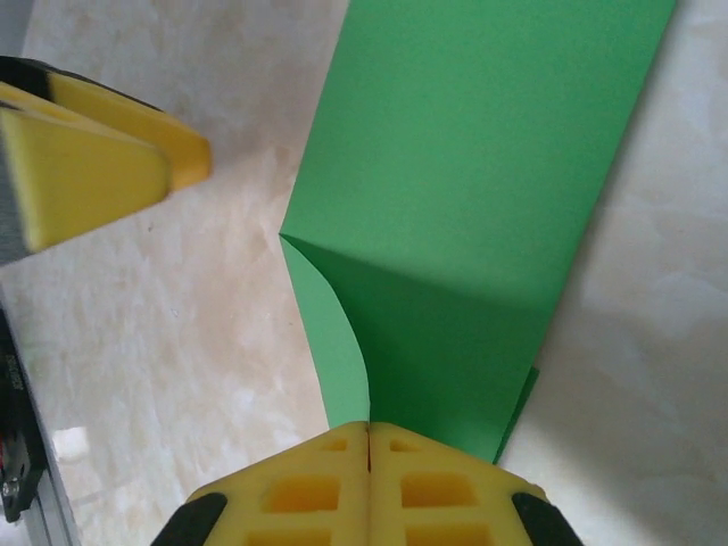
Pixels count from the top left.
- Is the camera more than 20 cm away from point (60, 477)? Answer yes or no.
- Yes.
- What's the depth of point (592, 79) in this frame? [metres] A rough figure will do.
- That's 0.11 m.
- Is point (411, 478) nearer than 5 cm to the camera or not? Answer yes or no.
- No.
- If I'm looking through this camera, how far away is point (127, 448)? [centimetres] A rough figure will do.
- Around 25 cm.
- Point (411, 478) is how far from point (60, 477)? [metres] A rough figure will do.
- About 0.34 m apart.
